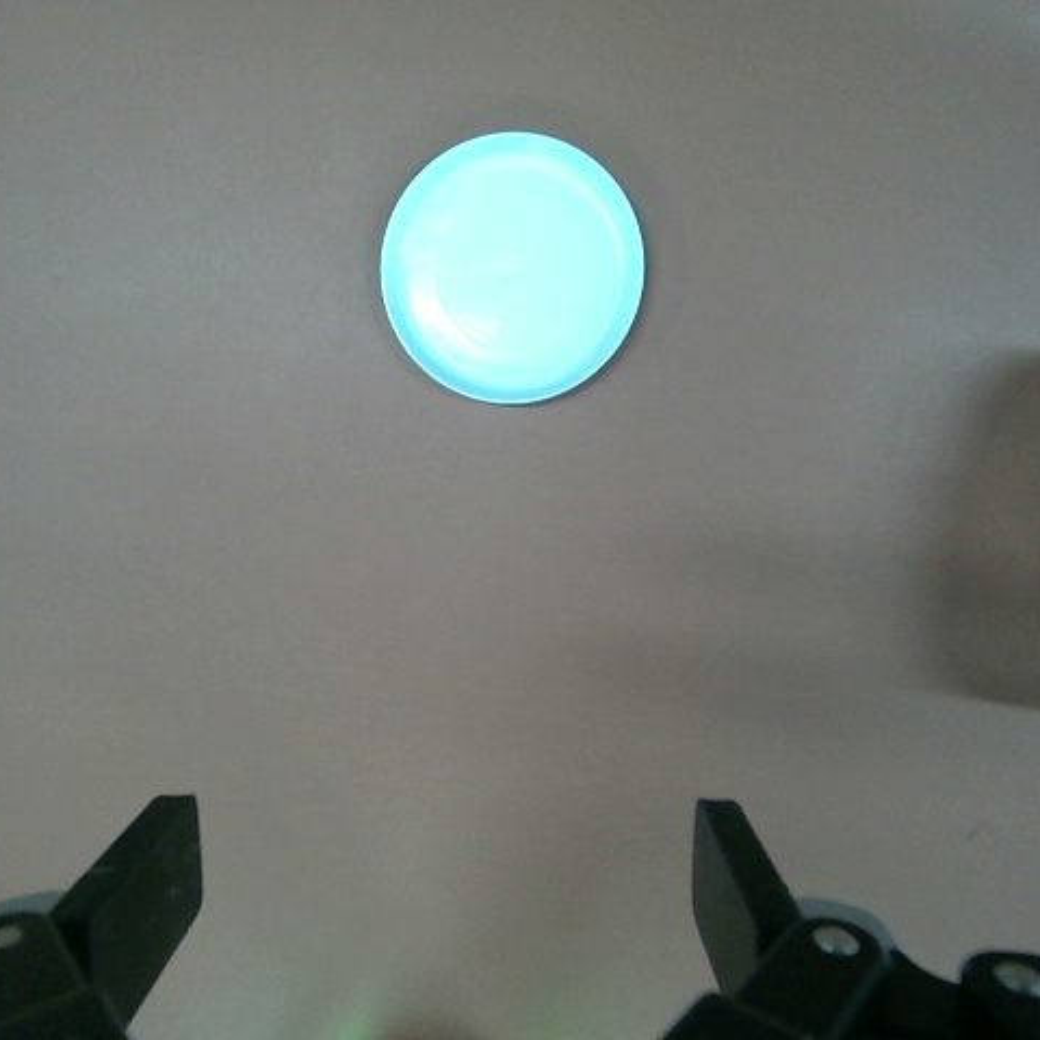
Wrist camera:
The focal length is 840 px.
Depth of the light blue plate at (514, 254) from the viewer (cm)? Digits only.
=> 59.7
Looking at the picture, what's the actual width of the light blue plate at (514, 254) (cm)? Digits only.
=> 18.4
